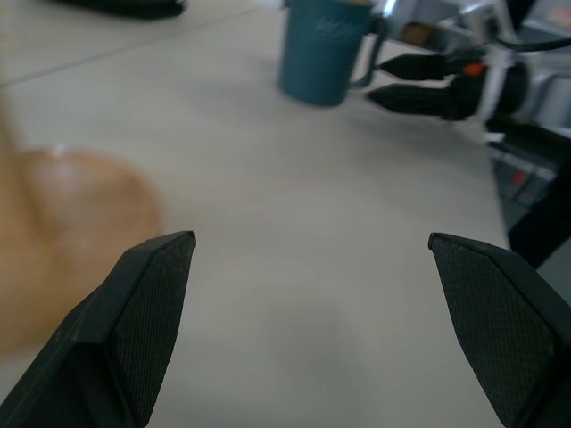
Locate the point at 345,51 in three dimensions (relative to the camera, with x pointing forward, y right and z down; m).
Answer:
(0.317, 0.054, -0.148)

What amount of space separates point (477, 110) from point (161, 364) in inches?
13.14

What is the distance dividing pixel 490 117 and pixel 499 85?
31mm

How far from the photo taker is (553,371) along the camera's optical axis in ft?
0.189

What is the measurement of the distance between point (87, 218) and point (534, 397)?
0.624 feet

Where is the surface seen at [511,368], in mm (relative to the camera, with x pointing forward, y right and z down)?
(67, 44, 30)

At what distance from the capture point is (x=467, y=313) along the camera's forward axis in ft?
0.271

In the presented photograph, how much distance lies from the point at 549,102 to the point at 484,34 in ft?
0.273

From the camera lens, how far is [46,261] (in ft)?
0.515

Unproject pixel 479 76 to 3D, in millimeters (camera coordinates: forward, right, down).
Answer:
(304, 169, -121)

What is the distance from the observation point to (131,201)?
192mm

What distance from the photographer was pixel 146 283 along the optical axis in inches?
2.73

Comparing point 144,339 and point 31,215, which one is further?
point 31,215

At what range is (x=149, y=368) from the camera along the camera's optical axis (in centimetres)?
6.9

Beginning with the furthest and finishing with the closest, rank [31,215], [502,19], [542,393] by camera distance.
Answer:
[502,19] > [31,215] > [542,393]

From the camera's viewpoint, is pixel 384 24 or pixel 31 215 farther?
pixel 384 24

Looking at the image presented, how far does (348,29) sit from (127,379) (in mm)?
318

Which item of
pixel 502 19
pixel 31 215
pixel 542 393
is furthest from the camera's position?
pixel 502 19

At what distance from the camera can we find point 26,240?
0.515ft

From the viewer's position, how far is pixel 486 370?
0.075 meters

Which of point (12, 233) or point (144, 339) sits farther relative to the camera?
point (12, 233)

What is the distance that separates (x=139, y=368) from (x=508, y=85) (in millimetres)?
361

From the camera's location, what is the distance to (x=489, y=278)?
2.93 inches
